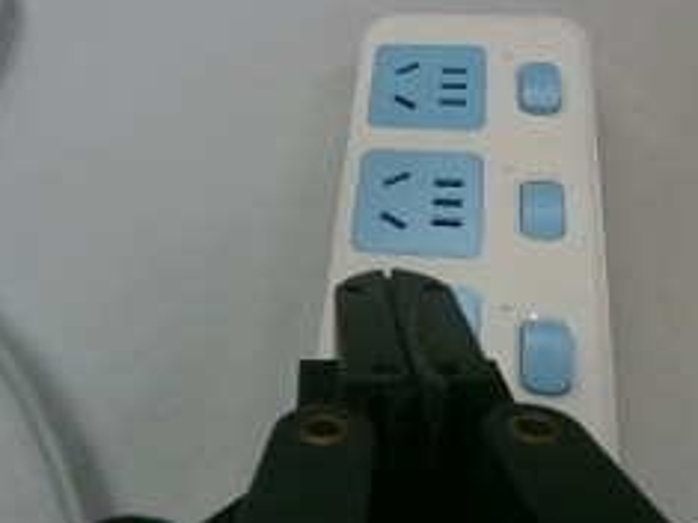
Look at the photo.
depth at the blue switch at x=542, y=334: 0.160 metres
gripper opening for the blue switch at x=542, y=334: 0.012 metres
measured distance the white power strip at x=467, y=191 to the blue switch at x=542, y=334: 0.045 metres
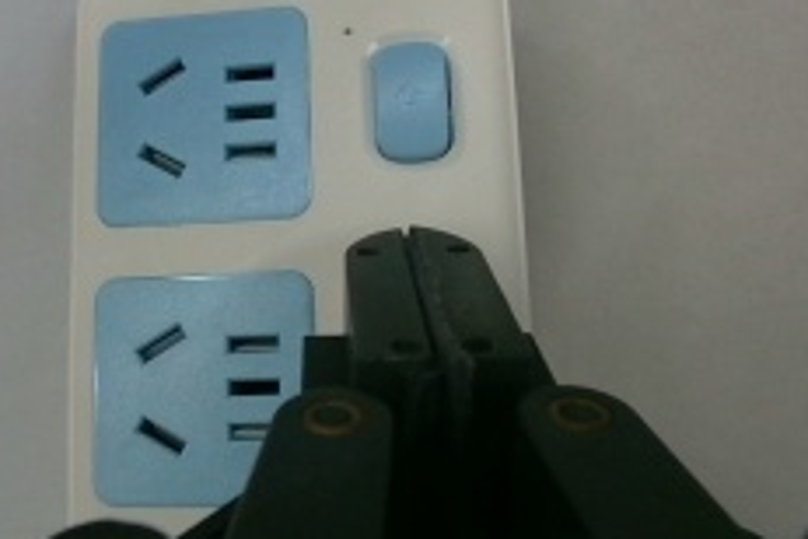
depth at the white power strip: 0.121 metres
measured distance the blue switch at x=410, y=64 to the white power strip at x=299, y=92: 0.018 metres
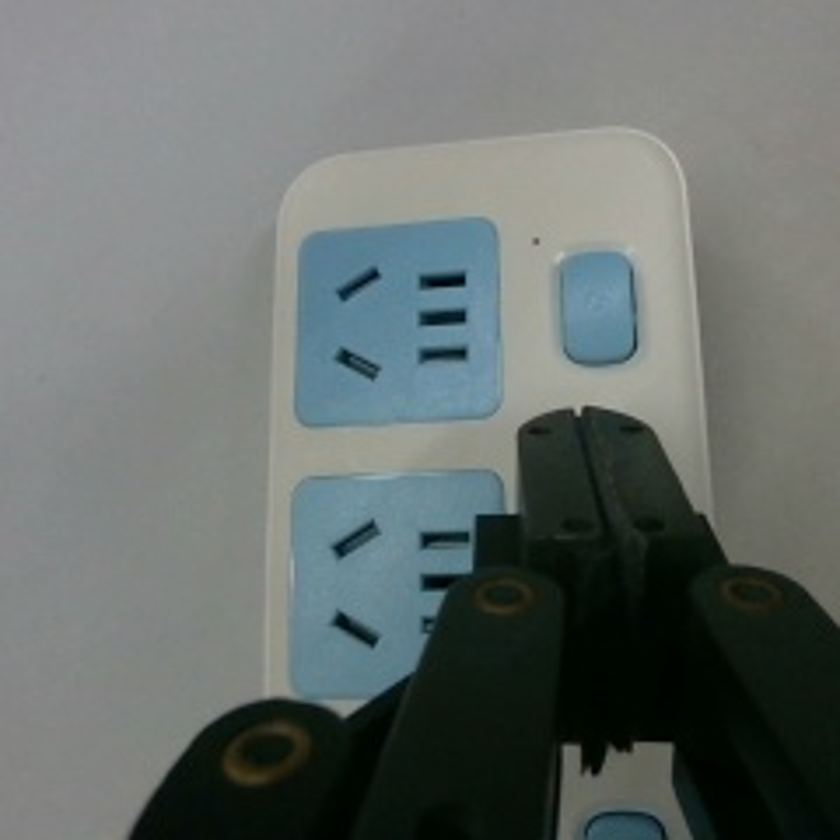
depth at the white power strip: 0.128 metres
measured distance the blue switch at x=596, y=292 to the white power strip at x=484, y=260: 0.020 metres
